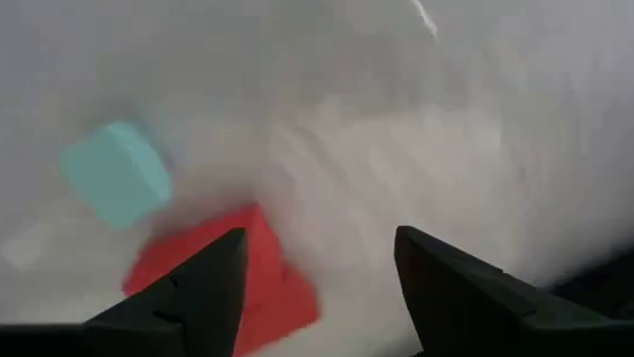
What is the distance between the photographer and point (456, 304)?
0.267 feet

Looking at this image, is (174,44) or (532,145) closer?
(174,44)

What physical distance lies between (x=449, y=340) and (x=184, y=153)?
12.6cm

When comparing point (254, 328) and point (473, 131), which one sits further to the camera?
point (254, 328)

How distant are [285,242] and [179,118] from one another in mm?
76

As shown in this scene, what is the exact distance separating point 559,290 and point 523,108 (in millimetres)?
103

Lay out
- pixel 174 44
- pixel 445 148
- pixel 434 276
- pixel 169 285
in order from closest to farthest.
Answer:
pixel 169 285
pixel 434 276
pixel 174 44
pixel 445 148

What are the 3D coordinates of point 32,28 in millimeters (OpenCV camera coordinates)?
(-109, -58, 136)

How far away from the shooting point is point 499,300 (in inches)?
2.70

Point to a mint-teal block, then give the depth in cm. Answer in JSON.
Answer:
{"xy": [113, 171], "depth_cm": 16.4}

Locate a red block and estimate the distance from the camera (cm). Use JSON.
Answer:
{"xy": [257, 271], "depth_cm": 16.0}

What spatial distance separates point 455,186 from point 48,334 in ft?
0.54

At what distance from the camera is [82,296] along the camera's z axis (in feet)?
0.65

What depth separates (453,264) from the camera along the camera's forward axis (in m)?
0.08

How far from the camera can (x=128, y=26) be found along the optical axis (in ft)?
0.45

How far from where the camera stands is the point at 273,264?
165 millimetres

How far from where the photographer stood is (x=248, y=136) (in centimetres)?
15.9

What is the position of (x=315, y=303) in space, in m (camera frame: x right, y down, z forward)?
(-0.001, 0.065, 0.195)

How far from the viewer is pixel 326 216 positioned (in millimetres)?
177
